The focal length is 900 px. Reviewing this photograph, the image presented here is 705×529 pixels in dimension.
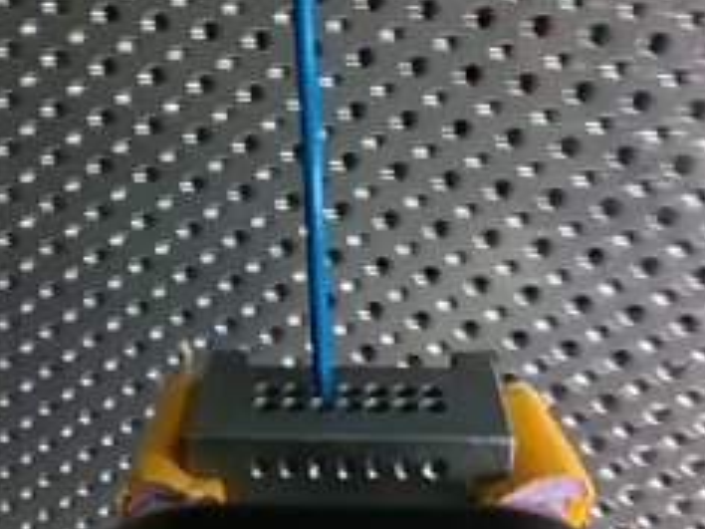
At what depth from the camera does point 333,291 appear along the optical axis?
36.8 centimetres

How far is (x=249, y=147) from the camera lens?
0.356 meters

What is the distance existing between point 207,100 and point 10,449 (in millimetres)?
202

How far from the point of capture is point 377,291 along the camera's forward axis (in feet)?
1.196

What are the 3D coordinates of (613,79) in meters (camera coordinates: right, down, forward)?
(0.092, -0.065, 0.320)

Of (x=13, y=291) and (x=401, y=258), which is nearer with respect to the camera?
(x=401, y=258)

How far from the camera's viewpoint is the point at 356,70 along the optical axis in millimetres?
334

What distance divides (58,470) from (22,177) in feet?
0.473

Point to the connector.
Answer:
(348, 434)

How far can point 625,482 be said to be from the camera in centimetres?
37.7

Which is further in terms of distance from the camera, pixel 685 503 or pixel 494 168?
pixel 685 503

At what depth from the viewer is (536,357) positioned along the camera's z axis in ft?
1.192

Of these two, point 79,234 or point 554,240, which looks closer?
point 554,240

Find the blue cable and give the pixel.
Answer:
[312, 165]

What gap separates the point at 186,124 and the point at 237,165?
2.5 cm

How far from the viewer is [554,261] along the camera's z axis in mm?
348

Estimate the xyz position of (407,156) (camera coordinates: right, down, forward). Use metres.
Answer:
(0.021, -0.041, 0.343)

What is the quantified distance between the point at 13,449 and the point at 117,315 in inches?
3.78

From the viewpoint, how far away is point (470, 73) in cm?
33.3
